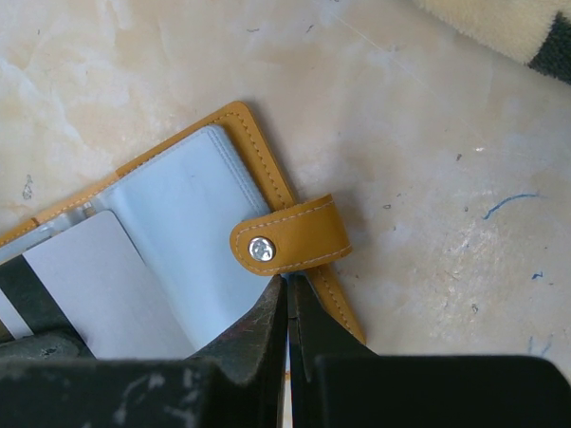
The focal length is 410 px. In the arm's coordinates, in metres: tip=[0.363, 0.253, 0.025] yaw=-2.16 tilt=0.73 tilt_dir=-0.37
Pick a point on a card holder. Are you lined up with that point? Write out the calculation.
Card holder: pixel (131, 192)
Spot straight below the gripper: (294, 276)
Error right in the image ≈ -0.060 m
Error up in the image ≈ 0.032 m
Image right, in the arm's axes = (cos(yaw), sin(yaw)) = (cos(-2.16), sin(-2.16)) = (-0.556, -0.831)
Image up, in the arm's axes = (-sin(yaw), cos(yaw)) = (0.831, -0.556)
Move = error right × image right + error up × image up = -0.060 × (-0.556, -0.831) + 0.032 × (0.831, -0.556) = (0.060, 0.032) m
New position = tip + move = (0.363, 0.253) + (0.060, 0.032) = (0.423, 0.285) m
Length of the move = √(0.060² + 0.032²) = 0.068 m
Lined up (within 0.02 m)? 0.068 ≥ 0.02, so no
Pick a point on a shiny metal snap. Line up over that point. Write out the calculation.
Shiny metal snap: pixel (263, 251)
Spot straight below the gripper: (294, 276)
Error right in the image ≈ -0.007 m
Error up in the image ≈ 0.014 m
Image right, in the arm's axes = (cos(yaw), sin(yaw)) = (cos(-2.16), sin(-2.16)) = (-0.556, -0.831)
Image up, in the arm's axes = (-sin(yaw), cos(yaw)) = (0.831, -0.556)
Move = error right × image right + error up × image up = -0.007 × (-0.556, -0.831) + 0.014 × (0.831, -0.556) = (0.016, -0.002) m
New position = tip + move = (0.363, 0.253) + (0.016, -0.002) = (0.379, 0.251) m
Length of the move = √(0.016² + (-0.002)²) = 0.016 m
Already lined up (within 0.02 m)? 0.016 < 0.02, so yes
